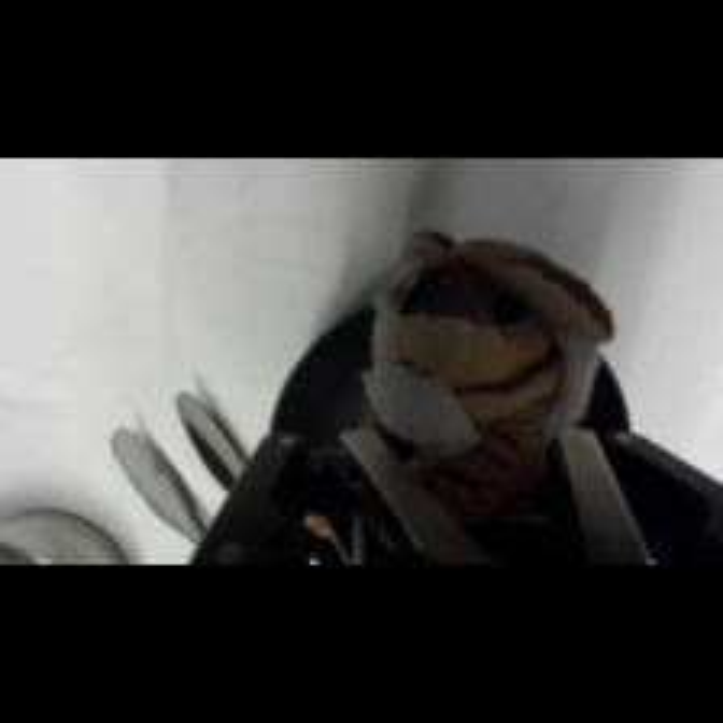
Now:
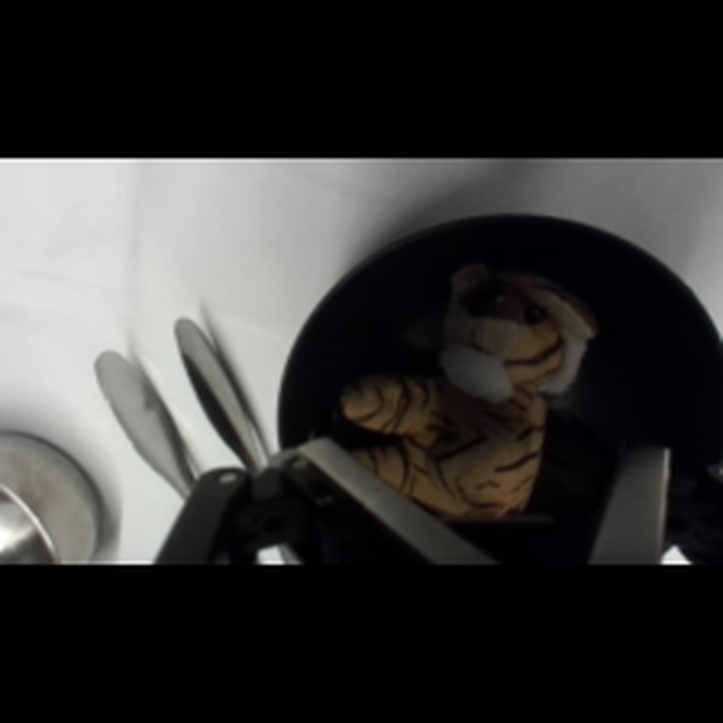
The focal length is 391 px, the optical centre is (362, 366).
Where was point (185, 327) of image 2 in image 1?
[184, 399]
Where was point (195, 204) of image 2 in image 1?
[182, 298]
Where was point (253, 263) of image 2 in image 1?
[235, 339]
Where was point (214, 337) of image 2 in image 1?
[210, 404]
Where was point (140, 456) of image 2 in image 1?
[156, 516]
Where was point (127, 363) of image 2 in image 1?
[138, 436]
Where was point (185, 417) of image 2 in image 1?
[193, 476]
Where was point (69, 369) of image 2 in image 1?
[87, 448]
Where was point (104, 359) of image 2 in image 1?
[119, 435]
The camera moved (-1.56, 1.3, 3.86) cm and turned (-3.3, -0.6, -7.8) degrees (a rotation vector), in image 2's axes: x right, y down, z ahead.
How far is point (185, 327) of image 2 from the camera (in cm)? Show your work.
Same point in image 1: (184, 399)
Lens distortion: small
Without the rotation = (184, 399) rotated by (3.3, 0.6, 7.8) degrees = (188, 352)
Parallax in y = 352 - 327 = 25 px
Pixels from centre = 352 - 366 = -14 px
Depth = (focal length * move down - pixels from centre * move ahead) / parallax = (391 * 1.3 - (-14) * 3.86) / 25 = (508.3 - (-54.04)) / 25 = 562.34 / 25 = 22.5 cm
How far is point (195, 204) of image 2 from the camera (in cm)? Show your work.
Same point in image 1: (182, 298)
Lens distortion: small
Without the rotation = (182, 298) rotated by (3.3, 0.6, 7.8) degrees = (197, 251)
Parallax in y = 251 - 204 = 47 px
Pixels from centre = 251 - 366 = -115 px
Depth = (focal length * move down - pixels from centre * move ahead) / parallax = (391 * 1.3 - (-115) * 3.86) / 47 = (508.3 - (-443.9)) / 47 = 952.2 / 47 = 20.3 cm
